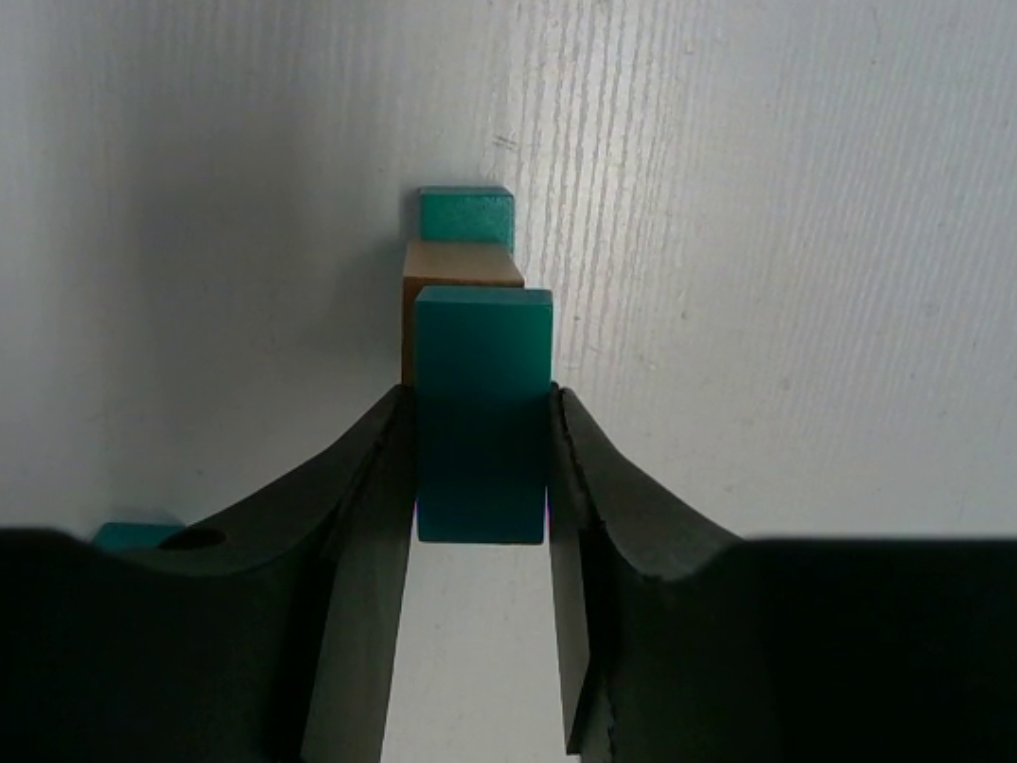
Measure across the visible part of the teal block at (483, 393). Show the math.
Real size ≈ 5.1 cm
Opposite edges: (483, 288), (483, 542)
Apparent size = 542 - 288 = 254 px
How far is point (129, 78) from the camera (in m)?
0.198
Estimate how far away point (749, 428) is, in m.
0.248
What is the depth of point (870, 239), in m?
0.236
